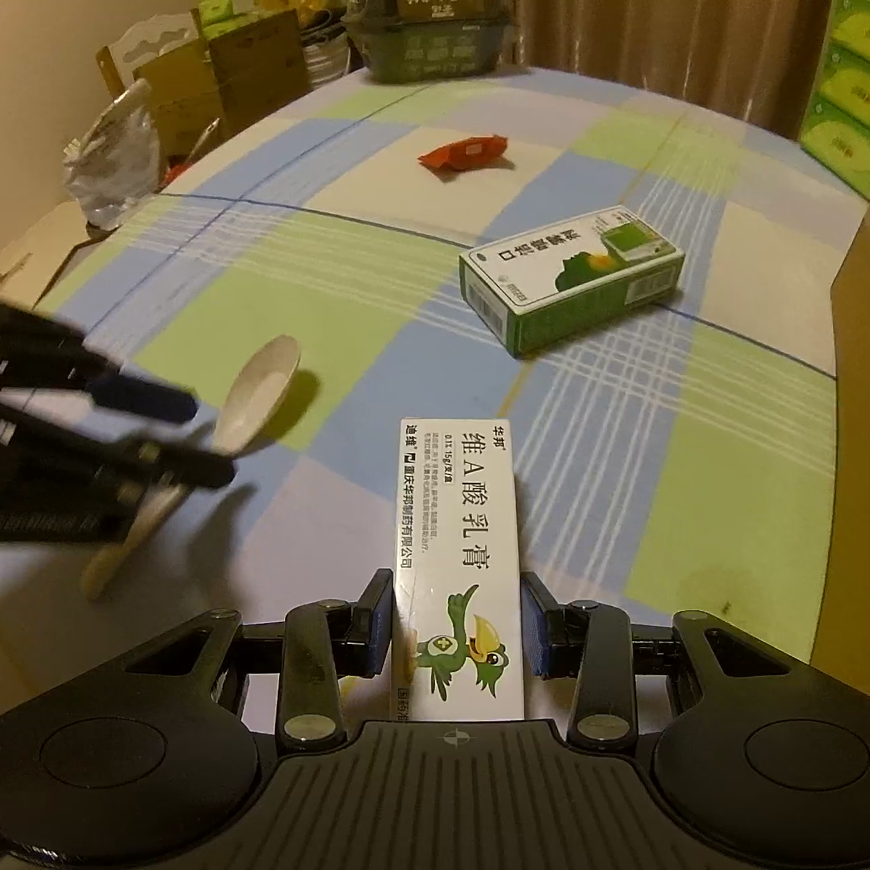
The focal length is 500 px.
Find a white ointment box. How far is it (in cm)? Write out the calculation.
Position in the image: (458, 535)
Opposite edges: (394, 569), (520, 569)
Size in pixels = 520 - 394 = 126 px
Real size ≈ 3.4 cm
Depth = focal length × real size / size in pixels = 500 × 3.4 / 126 = 13.5 cm
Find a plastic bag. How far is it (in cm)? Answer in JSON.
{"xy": [116, 167], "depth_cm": 77.9}
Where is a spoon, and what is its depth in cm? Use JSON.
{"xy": [255, 395], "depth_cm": 22.0}
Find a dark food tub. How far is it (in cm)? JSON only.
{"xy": [438, 41], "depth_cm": 43.1}
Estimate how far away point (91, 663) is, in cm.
16.4
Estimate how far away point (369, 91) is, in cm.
47.3
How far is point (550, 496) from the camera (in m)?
0.20
